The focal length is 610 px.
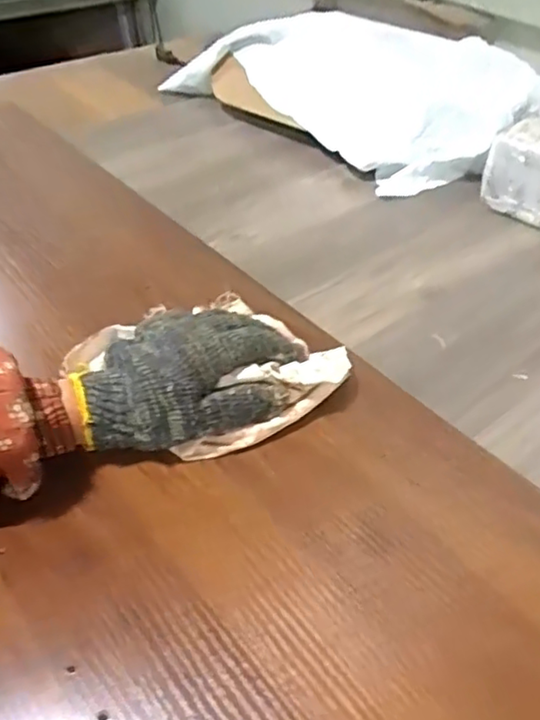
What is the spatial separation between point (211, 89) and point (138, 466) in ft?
3.063

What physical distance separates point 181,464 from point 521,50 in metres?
1.130

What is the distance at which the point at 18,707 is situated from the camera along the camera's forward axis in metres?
0.290

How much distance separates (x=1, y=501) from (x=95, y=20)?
1.940 meters

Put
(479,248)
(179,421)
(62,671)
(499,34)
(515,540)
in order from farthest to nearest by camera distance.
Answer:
(499,34) → (479,248) → (179,421) → (515,540) → (62,671)

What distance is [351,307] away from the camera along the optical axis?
0.728 meters

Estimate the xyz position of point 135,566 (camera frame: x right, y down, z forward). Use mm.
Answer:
(-76, 118, 342)

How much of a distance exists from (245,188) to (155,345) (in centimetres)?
57.1

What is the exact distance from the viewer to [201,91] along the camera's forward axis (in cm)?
117.4

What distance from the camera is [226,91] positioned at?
1.157m

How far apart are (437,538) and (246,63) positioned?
3.160 feet

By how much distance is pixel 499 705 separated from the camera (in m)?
0.268

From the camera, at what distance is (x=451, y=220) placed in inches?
33.97

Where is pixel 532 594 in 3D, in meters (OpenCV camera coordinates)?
(0.147, 0.131, 0.313)

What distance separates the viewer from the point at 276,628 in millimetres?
308

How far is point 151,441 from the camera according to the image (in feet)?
1.273

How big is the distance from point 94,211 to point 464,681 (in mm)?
609

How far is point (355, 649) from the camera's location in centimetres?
29.7

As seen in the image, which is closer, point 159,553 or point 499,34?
point 159,553

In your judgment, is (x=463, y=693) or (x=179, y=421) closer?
(x=463, y=693)

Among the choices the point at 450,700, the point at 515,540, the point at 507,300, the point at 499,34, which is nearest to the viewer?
the point at 450,700

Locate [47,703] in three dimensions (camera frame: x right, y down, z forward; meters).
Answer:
(-0.109, 0.169, 0.290)

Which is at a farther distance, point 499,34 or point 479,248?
point 499,34
